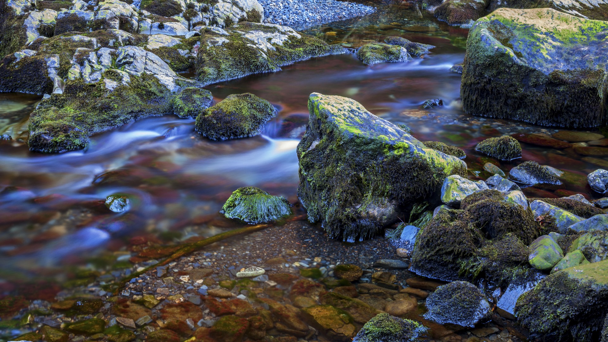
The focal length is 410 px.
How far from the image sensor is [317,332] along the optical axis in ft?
11.9

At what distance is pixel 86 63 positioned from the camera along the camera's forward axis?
397 inches

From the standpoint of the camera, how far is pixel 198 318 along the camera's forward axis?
3814 millimetres

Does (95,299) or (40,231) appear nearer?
(95,299)

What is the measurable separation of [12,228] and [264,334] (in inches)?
162

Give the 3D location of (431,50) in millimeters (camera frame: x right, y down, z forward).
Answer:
(5144, -4888, 16656)

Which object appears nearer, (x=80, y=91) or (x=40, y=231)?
(x=40, y=231)

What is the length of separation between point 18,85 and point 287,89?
24.2 ft

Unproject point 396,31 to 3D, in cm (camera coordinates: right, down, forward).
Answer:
(459, -694, 2047)

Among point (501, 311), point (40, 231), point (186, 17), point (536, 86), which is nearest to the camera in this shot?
point (501, 311)

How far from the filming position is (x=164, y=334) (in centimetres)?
363

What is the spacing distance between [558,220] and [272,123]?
21.0ft

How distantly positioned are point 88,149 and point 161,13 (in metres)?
9.89

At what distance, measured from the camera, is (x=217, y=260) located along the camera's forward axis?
4.75 meters

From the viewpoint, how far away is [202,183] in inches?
278

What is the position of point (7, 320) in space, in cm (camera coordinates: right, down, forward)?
(-277, 140, 385)

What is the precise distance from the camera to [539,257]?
3.79 meters

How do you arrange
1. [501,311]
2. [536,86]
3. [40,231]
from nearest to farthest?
[501,311] < [40,231] < [536,86]

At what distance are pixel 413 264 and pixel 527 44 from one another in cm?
719

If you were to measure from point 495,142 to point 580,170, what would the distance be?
1.43m

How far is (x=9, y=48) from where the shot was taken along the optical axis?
13.2 metres

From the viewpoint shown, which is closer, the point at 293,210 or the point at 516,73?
the point at 293,210

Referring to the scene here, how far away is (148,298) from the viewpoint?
411 centimetres
